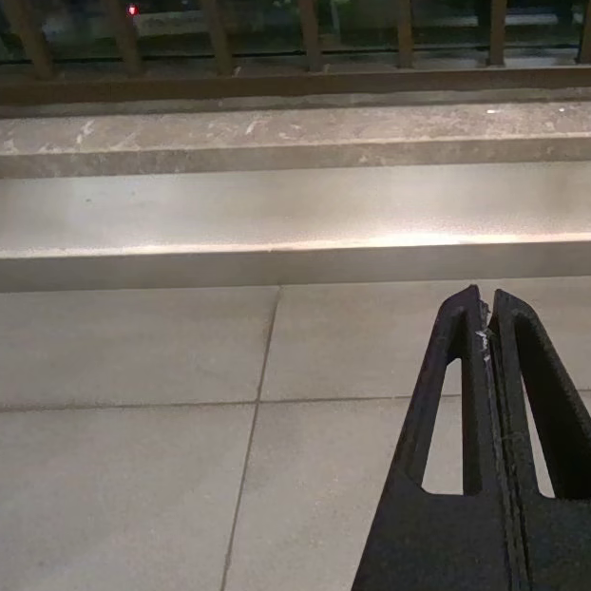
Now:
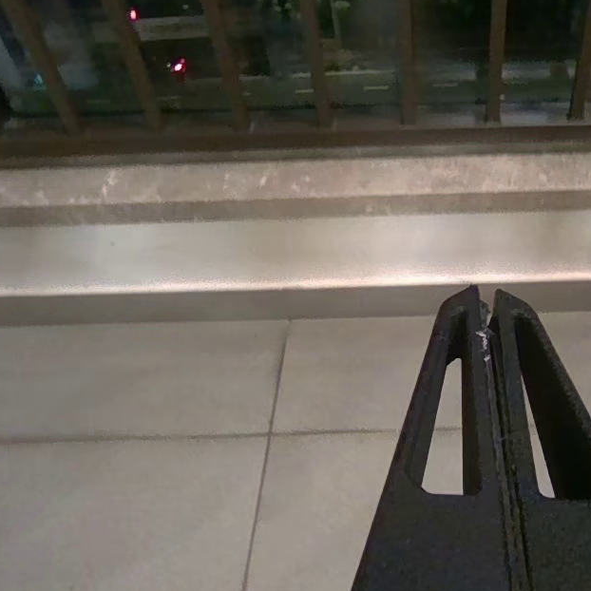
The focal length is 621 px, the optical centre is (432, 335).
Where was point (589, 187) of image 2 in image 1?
out of view
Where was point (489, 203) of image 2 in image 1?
[492, 153]
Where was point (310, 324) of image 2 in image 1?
[302, 289]
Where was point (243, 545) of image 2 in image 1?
[227, 518]
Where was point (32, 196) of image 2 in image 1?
[1, 145]
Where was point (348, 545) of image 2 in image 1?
[340, 518]
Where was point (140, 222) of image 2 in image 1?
[118, 175]
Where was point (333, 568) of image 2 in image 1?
[323, 542]
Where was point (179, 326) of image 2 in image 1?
[163, 292]
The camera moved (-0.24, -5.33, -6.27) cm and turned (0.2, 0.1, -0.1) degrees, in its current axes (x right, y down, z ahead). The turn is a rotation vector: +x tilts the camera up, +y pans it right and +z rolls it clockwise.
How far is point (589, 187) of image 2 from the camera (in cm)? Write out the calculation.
In image 1: out of view, so can't triangulate
Estimated depth ≈ 90.6 cm
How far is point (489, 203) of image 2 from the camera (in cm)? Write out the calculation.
In image 1: (492, 153)
Lens distortion: small
Corrected for the turn = (492, 153) rotated by (-0.2, -0.1, 0.1) degrees = (491, 155)
Parallax in y = 155 − 203 = -48 px
Pixels from centre = 155 − 335 = -180 px
Depth = (focal length × move down − pixels from centre × move ahead) ÷ parallax = (621 × (-5.33) − (-180) × (-6.27)) ÷ (-48) = (-3309.93 − 1128.6) ÷ (-48) = -4438.53 ÷ (-48) = 92.5 cm
